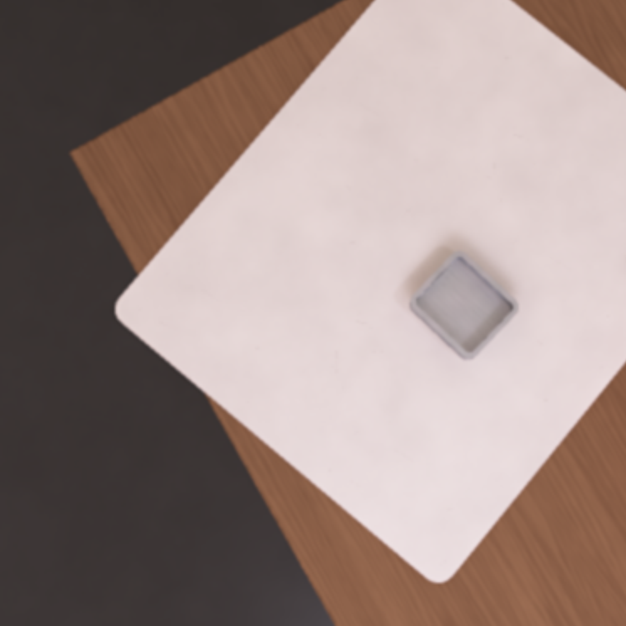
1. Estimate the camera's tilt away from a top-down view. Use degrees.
8
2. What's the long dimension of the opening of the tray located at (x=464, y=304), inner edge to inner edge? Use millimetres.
62
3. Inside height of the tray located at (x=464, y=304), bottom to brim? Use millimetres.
14
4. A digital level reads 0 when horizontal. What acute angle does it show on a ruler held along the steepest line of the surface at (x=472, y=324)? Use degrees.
0
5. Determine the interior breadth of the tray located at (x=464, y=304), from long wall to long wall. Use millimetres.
53
